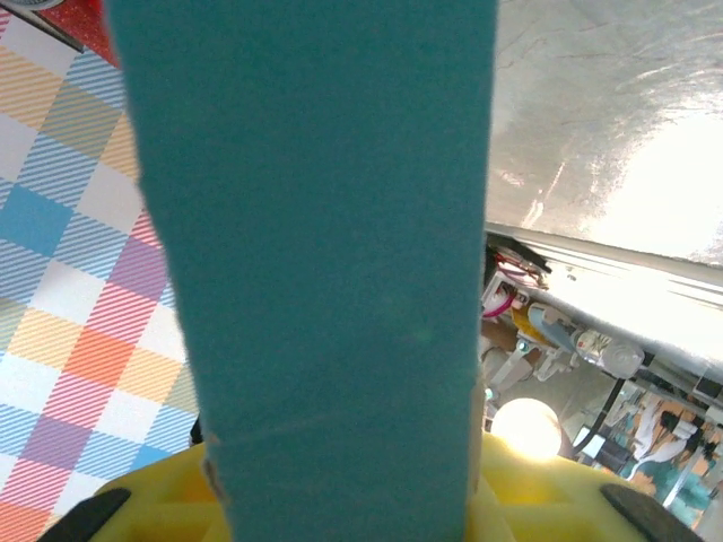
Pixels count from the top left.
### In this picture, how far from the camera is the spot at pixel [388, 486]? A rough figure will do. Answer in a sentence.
It's 6 centimetres away.

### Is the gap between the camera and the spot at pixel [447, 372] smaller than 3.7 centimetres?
No

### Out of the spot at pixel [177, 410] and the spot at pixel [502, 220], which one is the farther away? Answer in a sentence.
The spot at pixel [177, 410] is further away.

